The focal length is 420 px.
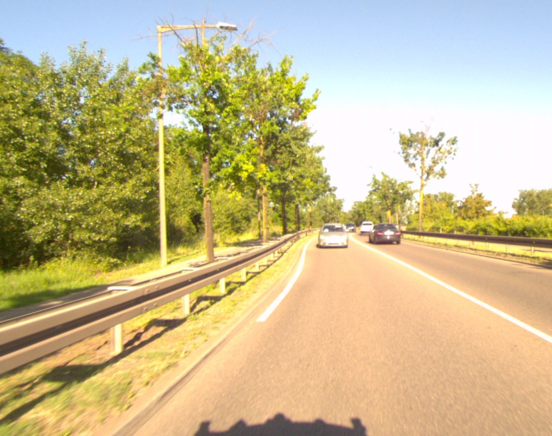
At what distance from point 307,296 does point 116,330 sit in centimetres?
545

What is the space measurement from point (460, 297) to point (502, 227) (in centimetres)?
1949

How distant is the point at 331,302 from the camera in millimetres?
8609

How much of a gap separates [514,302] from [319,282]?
17.4ft

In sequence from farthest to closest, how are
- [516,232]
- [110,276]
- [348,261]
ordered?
[516,232], [348,261], [110,276]

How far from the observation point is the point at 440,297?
837 cm

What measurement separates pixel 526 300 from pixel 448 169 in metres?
25.6

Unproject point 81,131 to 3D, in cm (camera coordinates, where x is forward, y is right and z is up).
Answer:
(1659, -639, 297)

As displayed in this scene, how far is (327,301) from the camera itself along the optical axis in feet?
28.5

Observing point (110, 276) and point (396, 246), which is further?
point (396, 246)

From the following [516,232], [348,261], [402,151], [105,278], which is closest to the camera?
[105,278]

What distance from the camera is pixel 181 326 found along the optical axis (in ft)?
22.5

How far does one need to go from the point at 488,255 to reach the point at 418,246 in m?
8.18

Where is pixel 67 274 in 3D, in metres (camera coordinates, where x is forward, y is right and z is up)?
(12.86, -5.34, -1.52)

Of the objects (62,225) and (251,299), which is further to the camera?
(62,225)

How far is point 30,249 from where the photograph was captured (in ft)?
48.7

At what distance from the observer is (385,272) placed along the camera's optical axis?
12783 millimetres

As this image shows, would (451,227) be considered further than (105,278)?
Yes

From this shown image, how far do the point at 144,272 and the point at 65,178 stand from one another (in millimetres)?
3819

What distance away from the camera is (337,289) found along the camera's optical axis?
1007 centimetres

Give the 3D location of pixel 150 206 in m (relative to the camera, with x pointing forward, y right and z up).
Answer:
(25.56, -6.52, 0.64)

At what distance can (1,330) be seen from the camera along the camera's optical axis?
297 inches

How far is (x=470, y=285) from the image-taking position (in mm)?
9491
